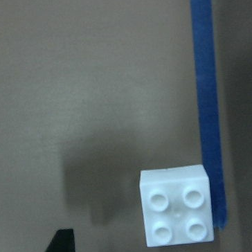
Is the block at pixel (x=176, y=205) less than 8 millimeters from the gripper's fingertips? No.
